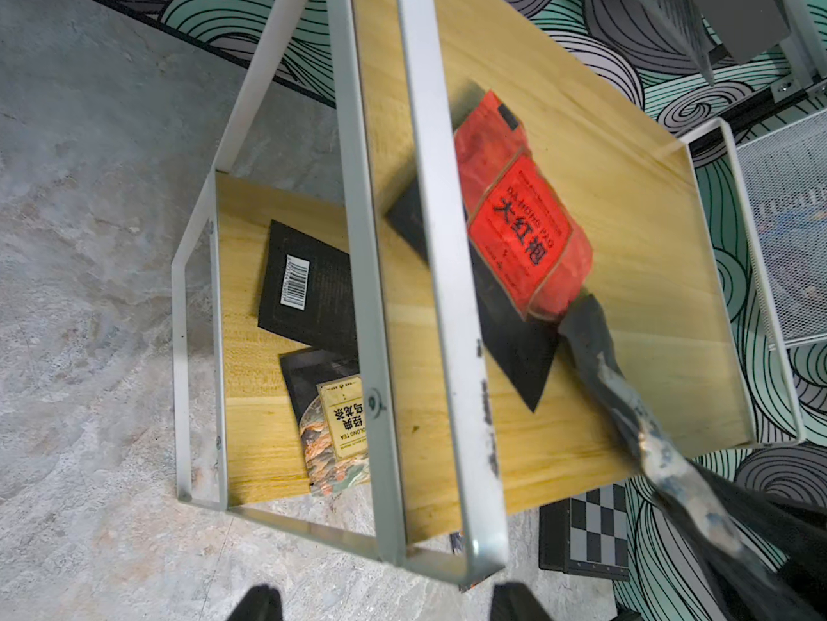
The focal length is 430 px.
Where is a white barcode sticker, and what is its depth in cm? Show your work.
Pixel: (295, 266)
Endpoints: (292, 307), (298, 258)
Span in the image = √((298 - 292)² + (307 - 258)²) = 49 px
Physical span ≈ 3.4 cm
Distance = focal length × physical span / span in the image = 430 × 3.4 / 49 = 29.8 cm
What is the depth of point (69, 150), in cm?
37.5
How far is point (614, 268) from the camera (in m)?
0.21
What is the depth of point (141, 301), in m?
0.39
